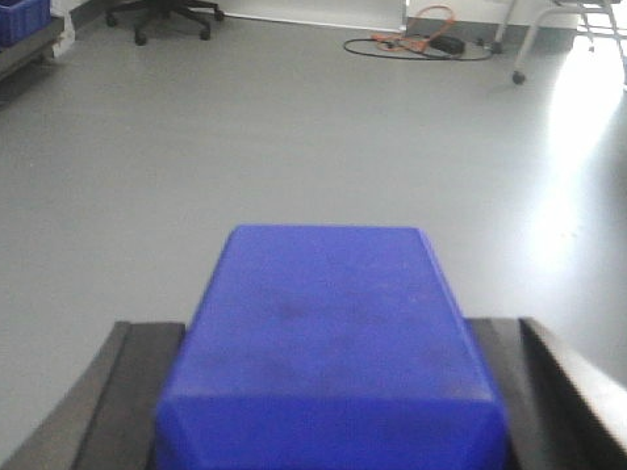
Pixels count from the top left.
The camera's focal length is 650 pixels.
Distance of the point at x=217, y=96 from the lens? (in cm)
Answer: about 268.7 cm
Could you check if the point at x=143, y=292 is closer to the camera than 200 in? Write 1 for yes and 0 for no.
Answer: 1
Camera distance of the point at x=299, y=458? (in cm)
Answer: about 7.2 cm
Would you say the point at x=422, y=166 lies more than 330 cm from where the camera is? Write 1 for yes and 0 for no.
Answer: 0
